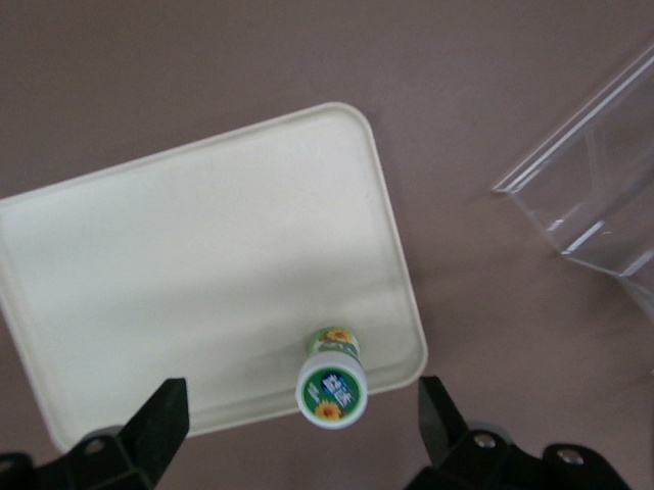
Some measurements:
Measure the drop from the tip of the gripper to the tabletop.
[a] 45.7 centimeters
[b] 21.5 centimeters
[b] 21.5 centimeters
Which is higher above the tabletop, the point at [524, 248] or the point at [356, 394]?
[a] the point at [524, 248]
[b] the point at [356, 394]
[b] the point at [356, 394]
